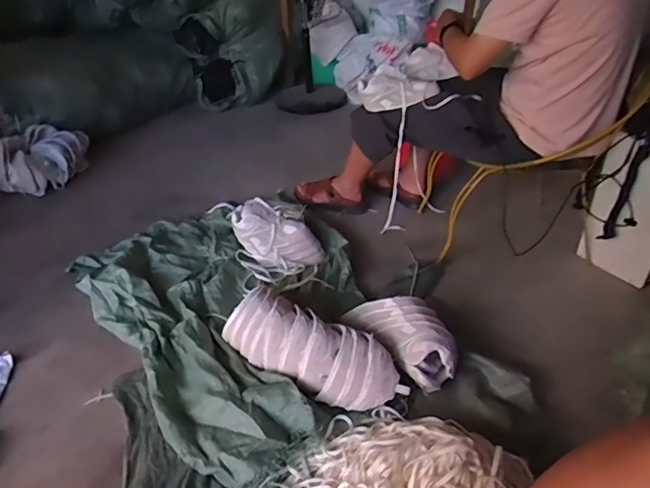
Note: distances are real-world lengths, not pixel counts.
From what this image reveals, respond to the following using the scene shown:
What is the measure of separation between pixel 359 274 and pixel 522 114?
99.3 centimetres

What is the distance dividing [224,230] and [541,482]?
1509mm

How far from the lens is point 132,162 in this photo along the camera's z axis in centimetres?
222.9

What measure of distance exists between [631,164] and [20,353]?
1.76 meters

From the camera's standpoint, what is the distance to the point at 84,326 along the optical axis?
135.7 cm

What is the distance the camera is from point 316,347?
1.06m

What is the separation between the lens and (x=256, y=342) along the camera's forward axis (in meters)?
1.16

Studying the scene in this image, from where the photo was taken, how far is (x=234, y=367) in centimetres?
114.2

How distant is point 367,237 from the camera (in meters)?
2.08

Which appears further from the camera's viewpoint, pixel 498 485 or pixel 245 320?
pixel 245 320

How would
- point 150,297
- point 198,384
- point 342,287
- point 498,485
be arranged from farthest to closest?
point 342,287, point 150,297, point 198,384, point 498,485

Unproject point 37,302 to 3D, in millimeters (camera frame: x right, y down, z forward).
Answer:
(-890, 183, 1554)

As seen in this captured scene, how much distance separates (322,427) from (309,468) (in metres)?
0.08

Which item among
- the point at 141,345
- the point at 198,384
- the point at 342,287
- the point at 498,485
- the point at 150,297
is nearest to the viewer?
the point at 498,485

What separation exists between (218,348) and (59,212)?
1223 millimetres

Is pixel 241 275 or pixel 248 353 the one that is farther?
pixel 241 275

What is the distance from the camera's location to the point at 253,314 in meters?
1.17

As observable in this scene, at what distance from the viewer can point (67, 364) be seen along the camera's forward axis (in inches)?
47.74

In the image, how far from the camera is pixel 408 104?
153.8 cm

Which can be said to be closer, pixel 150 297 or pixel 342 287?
pixel 150 297

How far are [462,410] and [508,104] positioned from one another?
3.038ft

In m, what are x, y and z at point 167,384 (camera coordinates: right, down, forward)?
(-0.351, 0.312, 1.117)

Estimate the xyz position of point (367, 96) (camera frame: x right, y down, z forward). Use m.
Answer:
(0.132, -0.462, 1.568)
